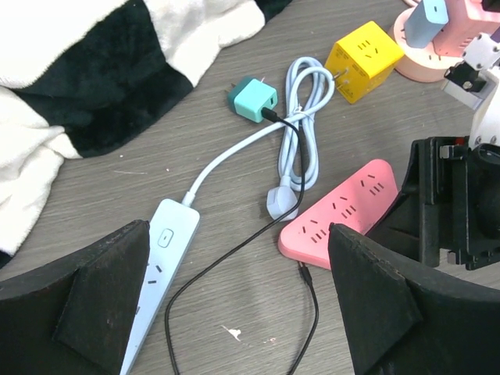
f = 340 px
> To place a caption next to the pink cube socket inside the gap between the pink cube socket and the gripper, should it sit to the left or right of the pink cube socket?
left
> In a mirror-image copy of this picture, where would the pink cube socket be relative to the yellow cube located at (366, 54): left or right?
left
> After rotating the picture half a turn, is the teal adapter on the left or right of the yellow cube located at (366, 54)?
right
